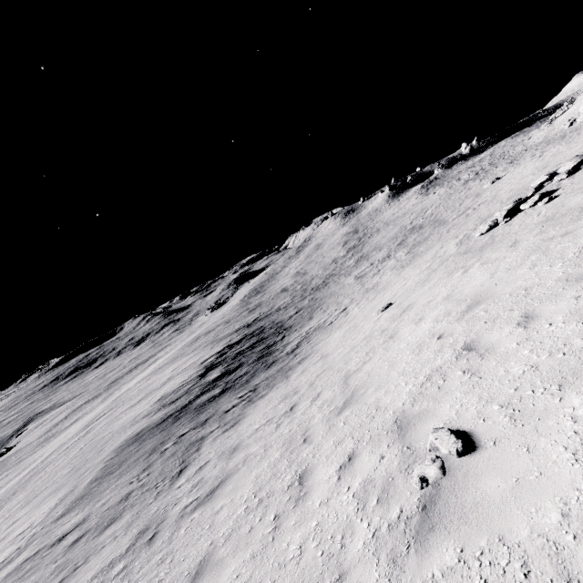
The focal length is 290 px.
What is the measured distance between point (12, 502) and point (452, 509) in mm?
28251

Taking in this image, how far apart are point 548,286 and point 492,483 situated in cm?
458

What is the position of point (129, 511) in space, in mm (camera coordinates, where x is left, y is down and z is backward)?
(4823, 6562, -8695)

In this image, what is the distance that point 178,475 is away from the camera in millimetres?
9344

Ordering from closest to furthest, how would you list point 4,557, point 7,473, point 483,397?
point 483,397 < point 4,557 < point 7,473

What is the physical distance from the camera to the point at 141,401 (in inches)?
982

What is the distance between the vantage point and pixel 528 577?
88.4 inches

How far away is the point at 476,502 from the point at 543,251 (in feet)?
23.5

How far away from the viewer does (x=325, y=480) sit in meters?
5.12

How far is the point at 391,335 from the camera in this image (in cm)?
1016

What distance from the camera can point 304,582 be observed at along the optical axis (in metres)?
3.53

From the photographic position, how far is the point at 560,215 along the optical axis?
898cm

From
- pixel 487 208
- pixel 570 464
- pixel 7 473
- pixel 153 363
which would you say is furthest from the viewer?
pixel 153 363

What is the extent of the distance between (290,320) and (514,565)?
27963 mm

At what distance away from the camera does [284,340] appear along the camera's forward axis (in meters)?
23.4

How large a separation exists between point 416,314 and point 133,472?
1257cm

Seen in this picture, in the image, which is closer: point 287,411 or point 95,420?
point 287,411

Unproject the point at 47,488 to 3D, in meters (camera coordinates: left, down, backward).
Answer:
(13.70, 11.09, -16.39)

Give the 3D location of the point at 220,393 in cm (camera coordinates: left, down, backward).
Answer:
(402, 583, -1659)

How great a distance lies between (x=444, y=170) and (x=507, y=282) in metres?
81.5

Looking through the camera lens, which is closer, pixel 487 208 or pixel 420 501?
pixel 420 501

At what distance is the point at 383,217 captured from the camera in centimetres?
6838
